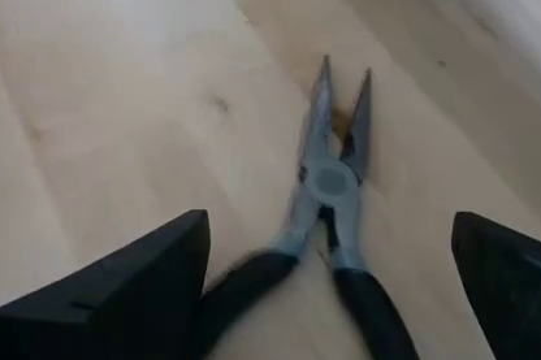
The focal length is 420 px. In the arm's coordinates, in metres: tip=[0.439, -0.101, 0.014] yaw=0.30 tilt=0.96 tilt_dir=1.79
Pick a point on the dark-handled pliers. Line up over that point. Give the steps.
Dark-handled pliers: pixel (325, 200)
Going straight down, the gripper lands at: (325, 238)
Error right in the picture ≈ 0.000 m
Error up in the picture ≈ 0.010 m
Picture right, in the arm's axes = (cos(yaw), sin(yaw)) = (cos(0.30), sin(0.30)) = (0.955, 0.296)
Picture up, in the arm's axes = (-sin(yaw), cos(yaw)) = (-0.296, 0.955)
Move = error right · picture right + error up · picture up = 0.000 · (0.955, 0.296) + 0.010 · (-0.296, 0.955) = (-0.003, 0.010) m
Target = tip + move = (0.439, -0.101) + (-0.003, 0.010) = (0.436, -0.091) m
Distance to move = √((-0.003)² + 0.010²) = 0.010 m
Already lined up (within 0.02 m)? 0.010 < 0.02, so yes
